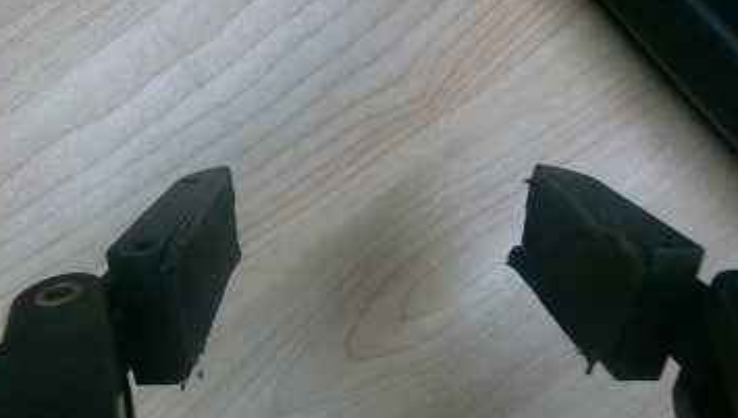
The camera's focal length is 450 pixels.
A string stretched from the surface at 159,44 to the surface at 341,65 would measure 6.3 centimeters.
The distance between the lens and the surface at 341,65 is 15.1 centimeters.
Looking through the camera, the surface at 337,333 is about 14.8 centimeters away.
